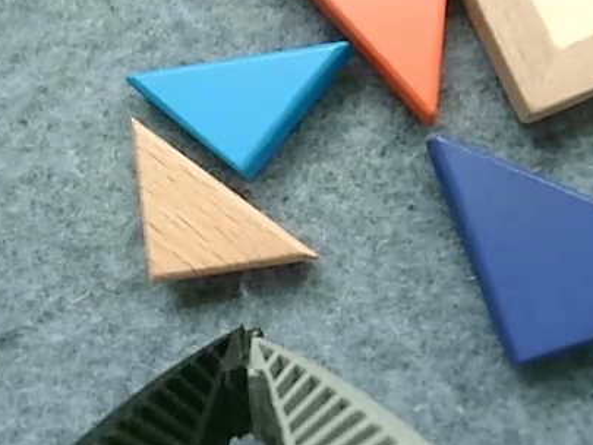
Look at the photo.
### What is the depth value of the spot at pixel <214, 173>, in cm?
14.3 cm.

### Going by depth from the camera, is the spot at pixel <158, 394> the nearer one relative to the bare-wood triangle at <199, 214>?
Yes.

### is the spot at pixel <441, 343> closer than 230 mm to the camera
Yes.

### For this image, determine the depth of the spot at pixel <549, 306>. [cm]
12.2 cm.

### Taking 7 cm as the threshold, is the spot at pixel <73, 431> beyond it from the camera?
Yes.

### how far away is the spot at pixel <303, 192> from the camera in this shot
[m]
0.141 m.

